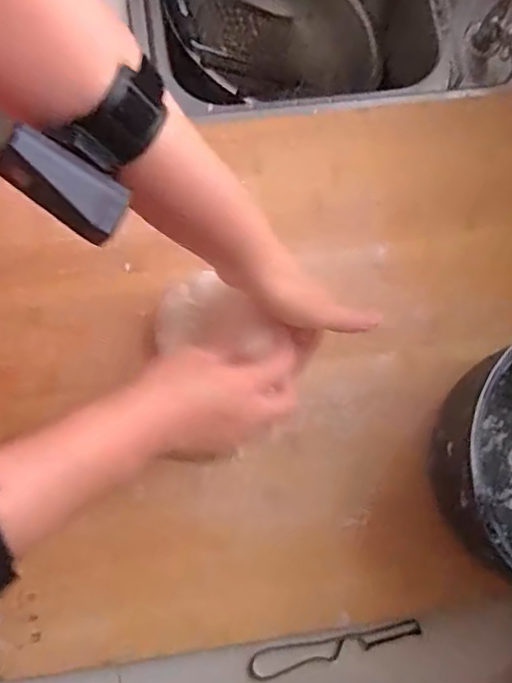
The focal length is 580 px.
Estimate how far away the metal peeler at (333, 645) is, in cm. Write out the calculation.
Opposite edges: (246, 669), (417, 620)
Actual size ≈ 16.1 cm
Apparent size = sqrt((417 - 246)^2 + (669 - 620)^2) = 178 px
Depth = focal length * actual size / apparent size = 580 * 16.1 / 178 = 52.5 cm
